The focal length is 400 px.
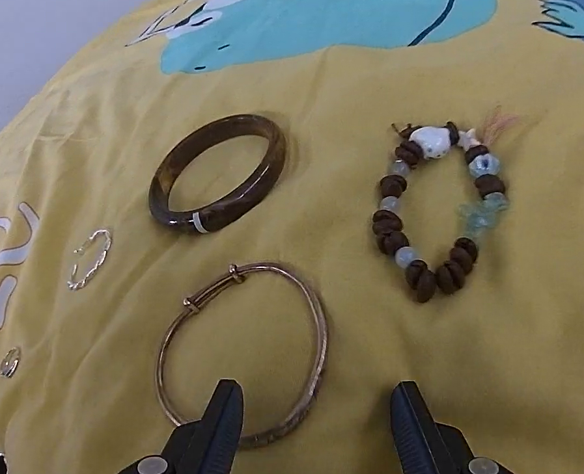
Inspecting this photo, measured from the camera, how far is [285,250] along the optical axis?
15.2 centimetres

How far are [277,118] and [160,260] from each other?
3.69 inches

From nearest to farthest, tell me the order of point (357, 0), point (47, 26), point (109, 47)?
point (357, 0) → point (109, 47) → point (47, 26)

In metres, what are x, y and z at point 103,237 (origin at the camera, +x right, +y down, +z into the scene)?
(-0.105, -0.002, 0.208)

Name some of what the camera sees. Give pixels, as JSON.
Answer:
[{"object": "whole beaded bracelet", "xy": [440, 210]}, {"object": "thin gold bangle", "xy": [245, 353]}]

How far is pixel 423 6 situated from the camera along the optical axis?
0.25 meters

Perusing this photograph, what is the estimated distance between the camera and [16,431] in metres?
0.15

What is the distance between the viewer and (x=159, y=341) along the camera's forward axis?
0.15 m

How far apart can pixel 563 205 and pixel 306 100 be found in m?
0.14

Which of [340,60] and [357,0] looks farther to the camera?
[357,0]

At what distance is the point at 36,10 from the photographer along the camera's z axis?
1.23m

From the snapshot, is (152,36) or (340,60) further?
(152,36)

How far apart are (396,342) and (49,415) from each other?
154 mm

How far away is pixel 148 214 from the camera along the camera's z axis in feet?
0.66

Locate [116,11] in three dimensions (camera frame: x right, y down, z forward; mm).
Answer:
(-857, -1128, 1612)

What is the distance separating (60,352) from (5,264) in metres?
0.12

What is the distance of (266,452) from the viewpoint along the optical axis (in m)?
0.11

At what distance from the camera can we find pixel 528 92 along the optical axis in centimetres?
15.7
